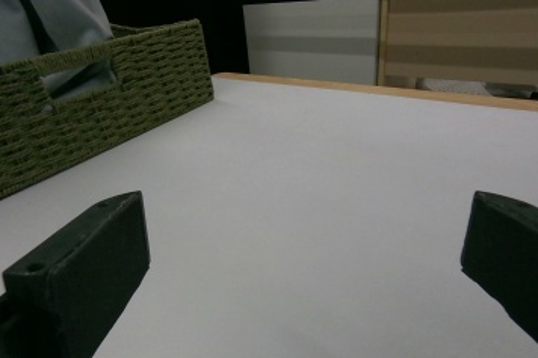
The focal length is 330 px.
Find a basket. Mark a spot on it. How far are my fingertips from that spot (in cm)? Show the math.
Where the fingertips would meet: at (300, 200), depth ~ 11.2 cm
Basket: at (26, 133), depth ~ 33.8 cm
Ahead = object depth - fingertip depth = 33.8 - 11.2 = 22.6 cm
Right of the fingertips ~ -26.6 cm
Down from the fingertips ~ -5.6 cm
Distance = sqrt(ahead**2 + right**2 + down**2) = sqrt(22.6**2 + (-26.6)**2 + (-5.6)**2) = 35.4 cm
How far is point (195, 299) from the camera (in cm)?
20.2
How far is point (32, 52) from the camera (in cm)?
37.1
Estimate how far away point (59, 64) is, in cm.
34.6
